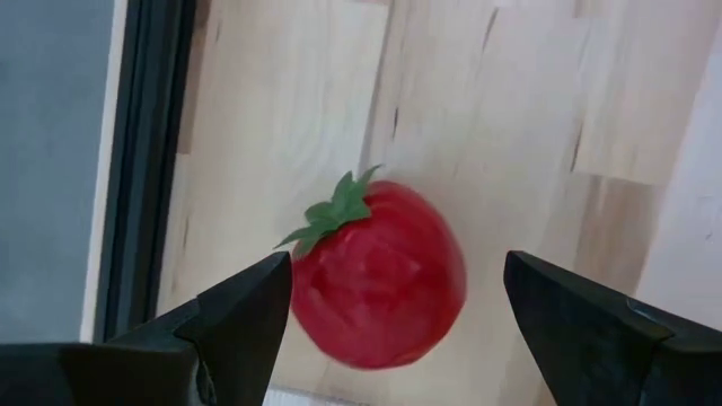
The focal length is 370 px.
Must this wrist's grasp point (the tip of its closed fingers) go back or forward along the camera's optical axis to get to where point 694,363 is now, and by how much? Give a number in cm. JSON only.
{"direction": "back", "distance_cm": 5.8}

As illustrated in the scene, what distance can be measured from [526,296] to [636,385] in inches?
1.35

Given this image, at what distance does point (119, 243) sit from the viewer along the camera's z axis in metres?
0.180

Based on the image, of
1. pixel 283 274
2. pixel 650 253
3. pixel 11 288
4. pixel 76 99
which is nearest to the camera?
pixel 283 274

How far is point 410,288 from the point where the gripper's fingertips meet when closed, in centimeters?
0.9

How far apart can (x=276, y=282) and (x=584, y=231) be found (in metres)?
0.137

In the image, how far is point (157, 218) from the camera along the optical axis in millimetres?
188

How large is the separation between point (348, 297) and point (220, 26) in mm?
150

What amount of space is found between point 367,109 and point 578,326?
0.415ft

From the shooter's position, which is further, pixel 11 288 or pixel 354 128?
pixel 11 288

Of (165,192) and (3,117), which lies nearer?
(165,192)

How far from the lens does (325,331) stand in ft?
0.391

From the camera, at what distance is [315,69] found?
0.173 meters

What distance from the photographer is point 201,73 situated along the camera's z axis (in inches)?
7.20

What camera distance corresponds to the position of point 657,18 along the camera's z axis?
0.148 m

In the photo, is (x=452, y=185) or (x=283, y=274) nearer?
(x=283, y=274)

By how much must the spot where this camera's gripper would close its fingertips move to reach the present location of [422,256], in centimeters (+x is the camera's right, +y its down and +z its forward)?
(0.8, -0.3, 0.7)

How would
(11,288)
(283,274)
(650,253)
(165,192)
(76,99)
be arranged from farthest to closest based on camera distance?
(11,288) → (76,99) → (165,192) → (650,253) → (283,274)

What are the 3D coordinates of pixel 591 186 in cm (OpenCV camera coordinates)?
(9.9, -0.9, 15.8)

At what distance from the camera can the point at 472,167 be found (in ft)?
0.543

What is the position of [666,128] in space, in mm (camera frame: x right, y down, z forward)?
(126, -33, 151)

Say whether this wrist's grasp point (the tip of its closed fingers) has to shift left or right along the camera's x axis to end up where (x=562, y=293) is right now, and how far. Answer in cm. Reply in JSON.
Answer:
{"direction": "right", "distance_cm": 3.3}

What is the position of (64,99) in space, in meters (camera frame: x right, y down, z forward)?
(-0.183, -0.065, 0.221)

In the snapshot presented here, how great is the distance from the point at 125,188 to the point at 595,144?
21.8 cm

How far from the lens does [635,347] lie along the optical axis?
0.201 feet

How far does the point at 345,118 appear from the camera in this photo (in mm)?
173
